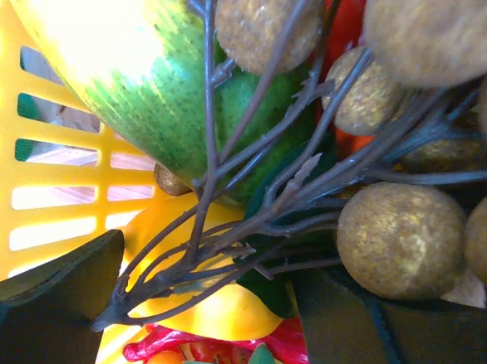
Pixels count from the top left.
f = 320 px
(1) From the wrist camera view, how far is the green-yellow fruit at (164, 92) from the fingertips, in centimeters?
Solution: approx. 8.0 centimeters
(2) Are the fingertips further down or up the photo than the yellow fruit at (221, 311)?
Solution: up
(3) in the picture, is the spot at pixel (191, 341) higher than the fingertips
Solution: no
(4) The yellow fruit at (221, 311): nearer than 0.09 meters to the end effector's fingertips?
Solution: yes
